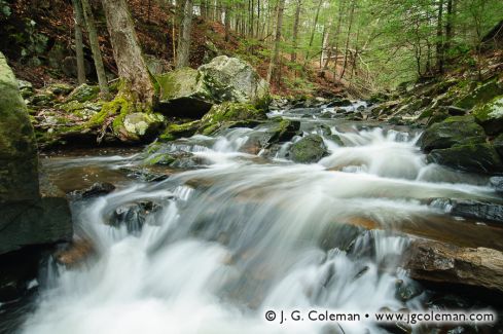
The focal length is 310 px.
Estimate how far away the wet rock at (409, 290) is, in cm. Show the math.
Opposite edges: (395, 290), (423, 290)
Physical span ≈ 23.8 cm
Span in the image = 423 - 395 = 28 px
Depth = focal length · physical span / span in the image = 310 · 23.8 / 28 = 263.5 cm
